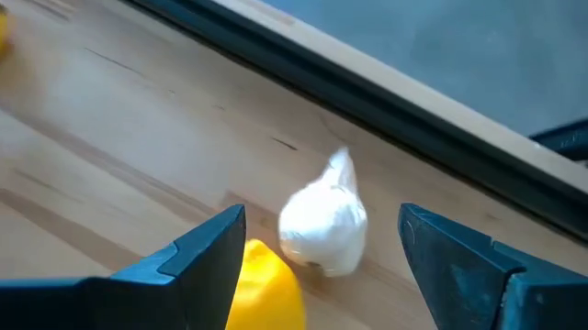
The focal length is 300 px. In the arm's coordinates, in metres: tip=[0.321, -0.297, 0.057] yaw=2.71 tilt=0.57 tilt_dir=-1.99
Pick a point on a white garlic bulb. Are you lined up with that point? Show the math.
White garlic bulb: pixel (323, 219)
Where the gripper would land: (324, 218)
Offset right in the image ≈ 0.000 m
Offset up in the image ≈ 0.000 m
Image right, in the arm's axes = (cos(yaw), sin(yaw)) = (cos(2.71), sin(2.71)) = (-0.908, 0.418)
Image up, in the arm's axes = (-sin(yaw), cos(yaw)) = (-0.418, -0.908)
Move = offset right × image right + offset up × image up = 0.000 × (-0.908, 0.418) + 0.000 × (-0.418, -0.908) = (0.000, 0.000) m
New position = tip + move = (0.321, -0.297) + (0.000, 0.000) = (0.321, -0.297) m
Distance to move = √(0.000² + 0.000²) = 0.000 m
Lined up (within 0.02 m)? 0.000 < 0.02, so yes
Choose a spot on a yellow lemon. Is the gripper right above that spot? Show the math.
Yellow lemon: pixel (268, 305)
Where the gripper would land: (324, 218)
Offset right in the image ≈ -0.023 m
Offset up in the image ≈ -0.035 m
Image right, in the arm's axes = (cos(yaw), sin(yaw)) = (cos(2.71), sin(2.71)) = (-0.908, 0.418)
Image up, in the arm's axes = (-sin(yaw), cos(yaw)) = (-0.418, -0.908)
Move = offset right × image right + offset up × image up = -0.023 × (-0.908, 0.418) + (-0.035) × (-0.418, -0.908) = (0.036, 0.022) m
New position = tip + move = (0.321, -0.297) + (0.036, 0.022) = (0.357, -0.275) m
Distance to move = √(0.036² + 0.022²) = 0.042 m
Lined up (within 0.02 m)? 0.042 ≥ 0.02, so no
